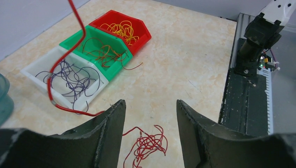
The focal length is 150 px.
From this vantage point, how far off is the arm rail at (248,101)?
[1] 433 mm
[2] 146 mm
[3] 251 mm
[1] 433 mm
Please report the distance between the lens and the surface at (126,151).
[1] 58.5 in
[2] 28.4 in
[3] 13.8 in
[3] 13.8 in
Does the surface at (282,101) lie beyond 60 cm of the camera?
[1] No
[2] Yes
[1] No
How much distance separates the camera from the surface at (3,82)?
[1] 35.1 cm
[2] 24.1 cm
[1] 35.1 cm
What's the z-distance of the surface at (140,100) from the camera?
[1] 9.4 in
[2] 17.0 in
[2] 17.0 in
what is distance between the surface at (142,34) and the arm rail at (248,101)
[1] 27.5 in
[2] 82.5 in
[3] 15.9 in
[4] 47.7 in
[3] 15.9 in
